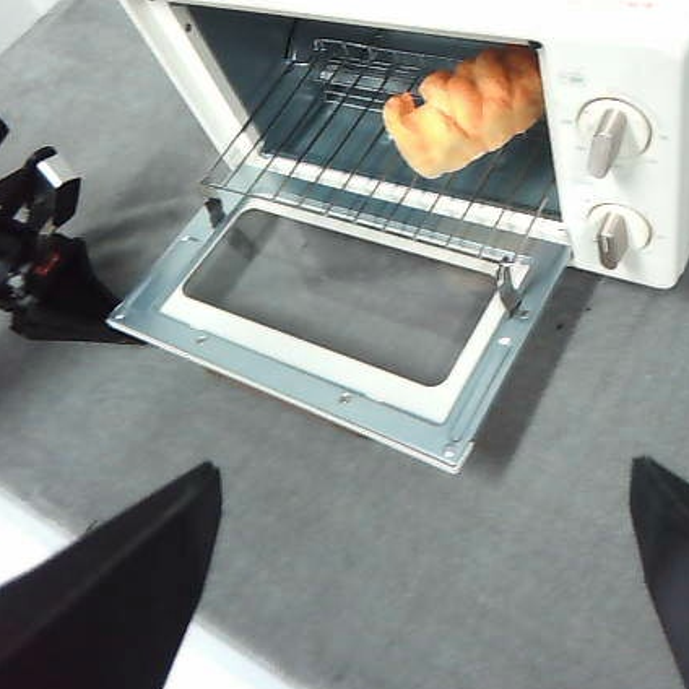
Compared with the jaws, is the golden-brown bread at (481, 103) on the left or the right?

My answer: right.

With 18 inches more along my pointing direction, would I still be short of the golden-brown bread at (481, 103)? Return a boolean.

false

